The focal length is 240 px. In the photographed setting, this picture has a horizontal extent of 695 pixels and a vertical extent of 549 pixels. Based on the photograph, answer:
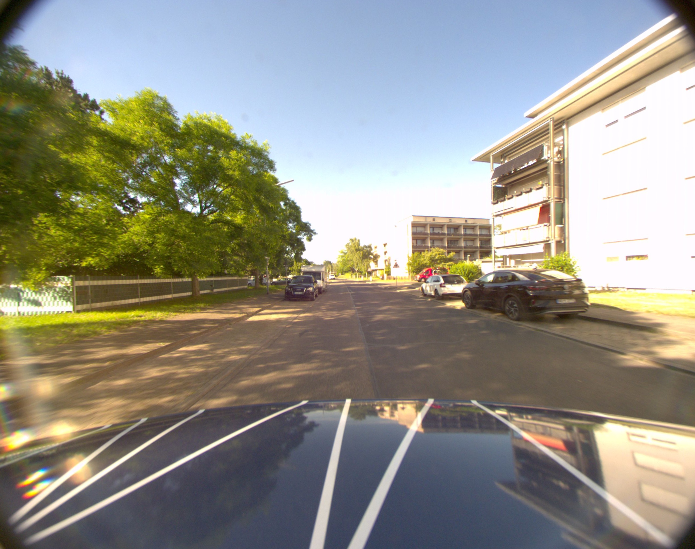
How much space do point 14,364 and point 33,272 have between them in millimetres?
2180

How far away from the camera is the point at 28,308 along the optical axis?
10.1 meters

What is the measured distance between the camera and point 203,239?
10765 mm

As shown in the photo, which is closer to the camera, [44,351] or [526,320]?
[44,351]

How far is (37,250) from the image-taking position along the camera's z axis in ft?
18.3

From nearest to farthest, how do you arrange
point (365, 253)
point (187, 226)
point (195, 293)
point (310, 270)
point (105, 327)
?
point (105, 327) < point (187, 226) < point (195, 293) < point (310, 270) < point (365, 253)

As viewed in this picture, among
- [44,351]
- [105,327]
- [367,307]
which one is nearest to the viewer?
[44,351]

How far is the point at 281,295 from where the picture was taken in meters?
18.9

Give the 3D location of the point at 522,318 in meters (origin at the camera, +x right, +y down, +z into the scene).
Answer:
(5.07, 1.20, 7.14)

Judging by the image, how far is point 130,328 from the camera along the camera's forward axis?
7.46 m

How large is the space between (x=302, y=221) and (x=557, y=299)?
2286 centimetres

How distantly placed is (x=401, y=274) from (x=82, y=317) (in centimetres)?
5051

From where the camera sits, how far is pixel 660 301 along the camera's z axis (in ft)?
34.8

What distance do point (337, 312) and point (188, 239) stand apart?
6802 mm

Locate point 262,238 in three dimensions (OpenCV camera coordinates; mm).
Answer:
(-4635, -2046, 13017)

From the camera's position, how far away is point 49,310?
10.0 m

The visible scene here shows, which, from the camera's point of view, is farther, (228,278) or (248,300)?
(228,278)

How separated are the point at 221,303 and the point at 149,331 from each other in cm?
649

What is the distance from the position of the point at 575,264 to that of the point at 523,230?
8586 millimetres

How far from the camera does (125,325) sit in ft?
24.5

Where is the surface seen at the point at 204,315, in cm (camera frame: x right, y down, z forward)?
(-593, 156, 1001)

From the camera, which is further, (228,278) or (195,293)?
(228,278)

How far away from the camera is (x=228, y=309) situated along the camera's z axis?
38.0 feet
